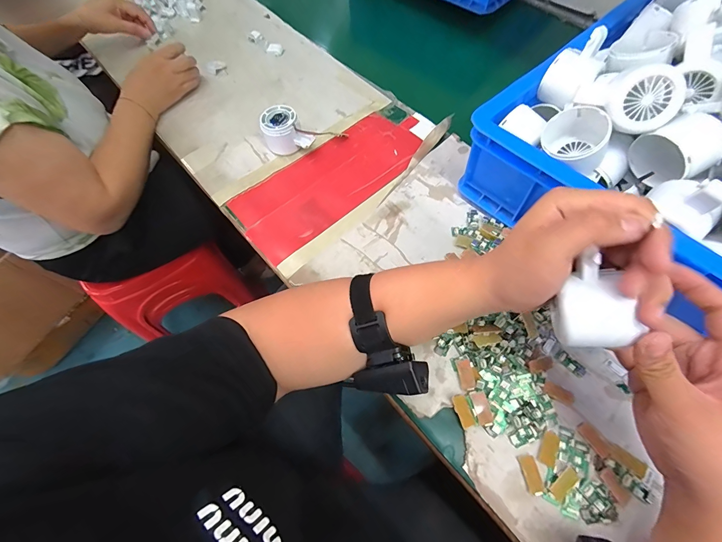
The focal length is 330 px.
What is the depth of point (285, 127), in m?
0.50
